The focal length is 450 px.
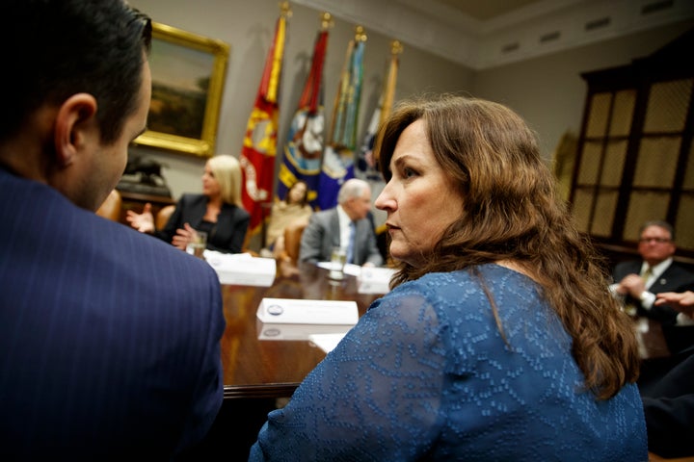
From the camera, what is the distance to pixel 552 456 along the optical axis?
64 centimetres

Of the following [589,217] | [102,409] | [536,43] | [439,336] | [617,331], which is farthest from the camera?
[536,43]

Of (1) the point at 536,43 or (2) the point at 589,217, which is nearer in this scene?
(2) the point at 589,217

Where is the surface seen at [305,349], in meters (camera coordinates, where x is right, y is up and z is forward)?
(-0.12, -0.35, 1.33)

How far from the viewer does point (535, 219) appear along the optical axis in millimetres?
845

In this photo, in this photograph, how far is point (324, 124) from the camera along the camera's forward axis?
5.93 meters

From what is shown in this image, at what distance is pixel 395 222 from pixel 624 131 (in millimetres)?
4865

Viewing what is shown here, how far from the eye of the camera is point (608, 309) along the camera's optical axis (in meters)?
0.82

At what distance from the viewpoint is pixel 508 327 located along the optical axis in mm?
641

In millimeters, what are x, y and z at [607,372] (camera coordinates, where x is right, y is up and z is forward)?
(414, -226, 714)

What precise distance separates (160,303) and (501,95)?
7.23 m

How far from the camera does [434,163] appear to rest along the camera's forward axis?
90 cm

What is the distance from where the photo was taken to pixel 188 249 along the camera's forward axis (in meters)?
2.25

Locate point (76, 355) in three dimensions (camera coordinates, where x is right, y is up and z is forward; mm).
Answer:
(-279, -129, 465)

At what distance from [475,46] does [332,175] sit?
345cm

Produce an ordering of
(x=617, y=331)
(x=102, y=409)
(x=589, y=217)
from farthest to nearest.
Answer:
1. (x=589, y=217)
2. (x=617, y=331)
3. (x=102, y=409)

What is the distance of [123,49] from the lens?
554 millimetres

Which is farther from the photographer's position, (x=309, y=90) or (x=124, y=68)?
(x=309, y=90)

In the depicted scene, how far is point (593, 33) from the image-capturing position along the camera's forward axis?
570 cm

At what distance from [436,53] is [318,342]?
20.9 feet

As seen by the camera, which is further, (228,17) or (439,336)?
(228,17)

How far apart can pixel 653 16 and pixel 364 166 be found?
3.73 m

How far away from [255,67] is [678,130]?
15.1 ft
